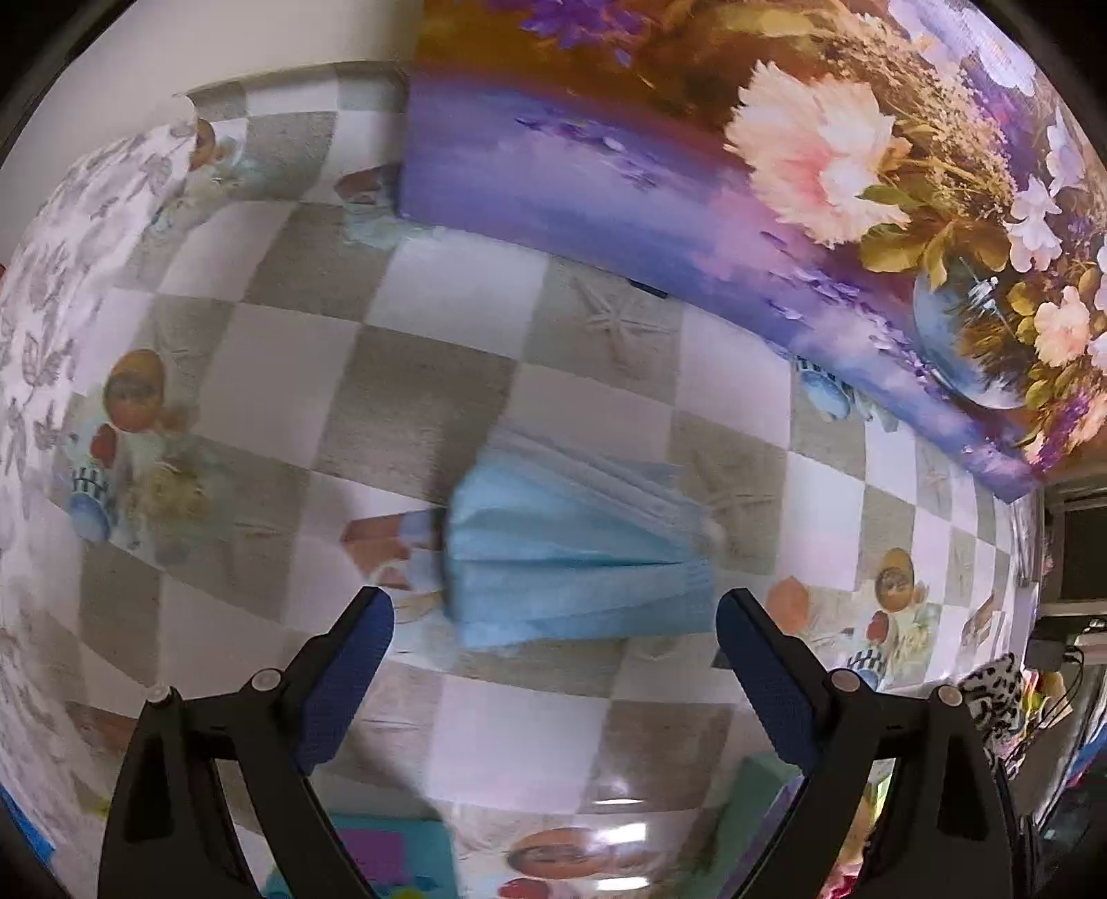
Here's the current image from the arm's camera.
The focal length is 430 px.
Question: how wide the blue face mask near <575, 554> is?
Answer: Best guess: 63 millimeters.

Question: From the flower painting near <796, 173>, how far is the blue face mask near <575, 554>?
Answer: I get 163 millimeters.

